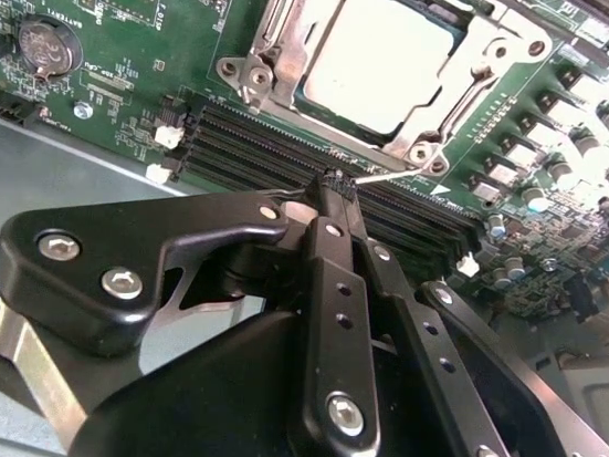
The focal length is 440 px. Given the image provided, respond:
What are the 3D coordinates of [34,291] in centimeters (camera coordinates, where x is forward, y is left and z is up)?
(6.6, 4.2, -1.0)

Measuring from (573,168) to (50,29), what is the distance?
20.8cm

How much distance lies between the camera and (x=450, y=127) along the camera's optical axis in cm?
16.7

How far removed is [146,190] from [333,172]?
3.58 inches

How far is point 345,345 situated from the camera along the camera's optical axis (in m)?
0.08

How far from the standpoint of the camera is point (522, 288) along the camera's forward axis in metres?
0.23

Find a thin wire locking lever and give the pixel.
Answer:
[402, 172]

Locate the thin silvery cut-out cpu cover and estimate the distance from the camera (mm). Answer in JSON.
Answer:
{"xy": [491, 62], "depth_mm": 150}

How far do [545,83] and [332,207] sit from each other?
0.09 m

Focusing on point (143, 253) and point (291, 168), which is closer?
point (143, 253)

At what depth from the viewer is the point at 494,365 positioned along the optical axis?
0.10 m

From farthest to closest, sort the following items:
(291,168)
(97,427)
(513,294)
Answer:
(513,294) → (291,168) → (97,427)

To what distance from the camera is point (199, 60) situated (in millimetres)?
165

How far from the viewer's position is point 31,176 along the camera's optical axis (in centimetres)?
17.6

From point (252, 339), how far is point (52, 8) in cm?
15.3

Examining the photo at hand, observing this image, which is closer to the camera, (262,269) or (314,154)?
(262,269)

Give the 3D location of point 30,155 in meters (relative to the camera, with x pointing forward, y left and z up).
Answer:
(0.182, 0.117, 0.031)

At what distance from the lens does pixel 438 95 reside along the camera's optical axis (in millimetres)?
158

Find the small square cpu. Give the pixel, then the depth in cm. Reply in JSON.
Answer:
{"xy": [380, 55], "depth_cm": 14.9}

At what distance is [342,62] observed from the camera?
0.498 ft
